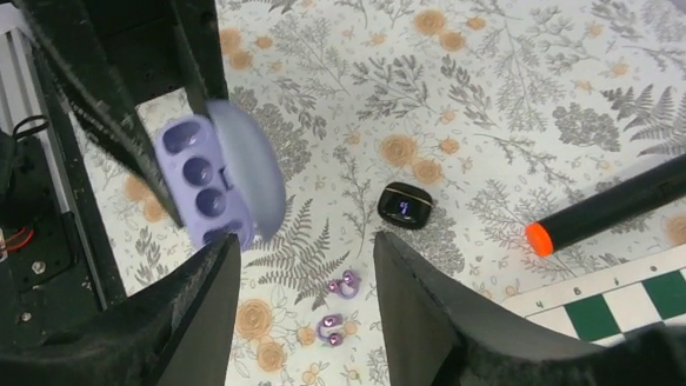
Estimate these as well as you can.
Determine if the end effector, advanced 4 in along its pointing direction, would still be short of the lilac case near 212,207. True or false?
False
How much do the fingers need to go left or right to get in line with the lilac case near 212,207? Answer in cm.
4.0 cm left
